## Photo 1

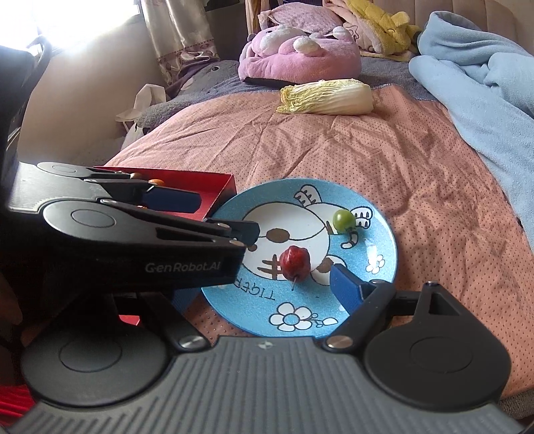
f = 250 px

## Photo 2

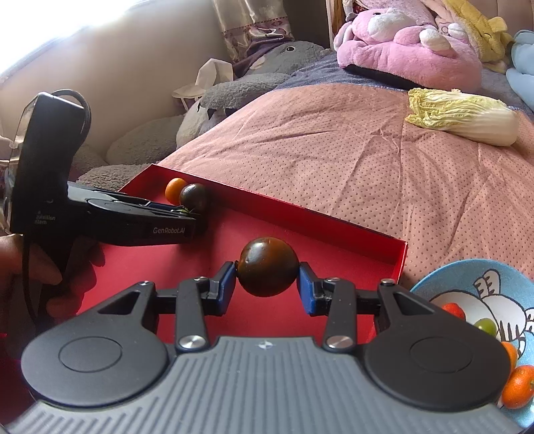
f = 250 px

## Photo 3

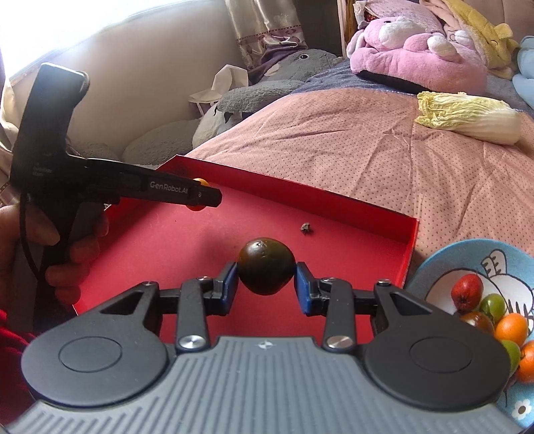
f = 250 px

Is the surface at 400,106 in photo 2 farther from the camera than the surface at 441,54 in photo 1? No.
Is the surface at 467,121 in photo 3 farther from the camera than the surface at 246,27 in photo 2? No.
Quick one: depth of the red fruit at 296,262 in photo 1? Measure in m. 0.225 metres.
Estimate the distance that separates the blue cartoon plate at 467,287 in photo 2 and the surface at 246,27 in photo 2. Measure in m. 1.572 metres.
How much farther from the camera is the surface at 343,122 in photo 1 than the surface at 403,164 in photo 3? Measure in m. 0.154 metres.
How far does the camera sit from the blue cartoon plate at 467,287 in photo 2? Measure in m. 0.157 metres.
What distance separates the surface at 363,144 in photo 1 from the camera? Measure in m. 0.387 metres.
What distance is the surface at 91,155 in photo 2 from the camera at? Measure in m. 0.779 metres.
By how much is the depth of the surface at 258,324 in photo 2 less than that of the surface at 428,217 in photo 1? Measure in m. 0.073 metres.
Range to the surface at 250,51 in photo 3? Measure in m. 1.326 metres.
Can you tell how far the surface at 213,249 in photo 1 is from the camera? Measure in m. 0.100 metres.
